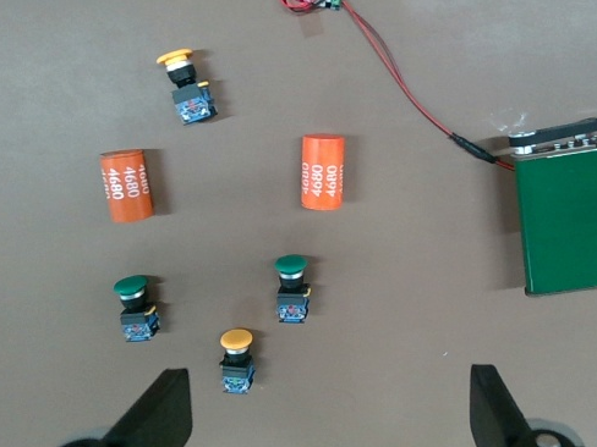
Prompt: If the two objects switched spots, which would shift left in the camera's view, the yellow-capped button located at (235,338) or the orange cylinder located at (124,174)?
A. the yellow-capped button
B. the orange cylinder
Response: A. the yellow-capped button

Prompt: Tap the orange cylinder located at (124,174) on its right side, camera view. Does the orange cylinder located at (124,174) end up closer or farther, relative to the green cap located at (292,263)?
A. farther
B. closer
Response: A. farther

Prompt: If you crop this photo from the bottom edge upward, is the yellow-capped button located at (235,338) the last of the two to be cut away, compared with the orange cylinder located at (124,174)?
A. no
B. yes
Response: A. no

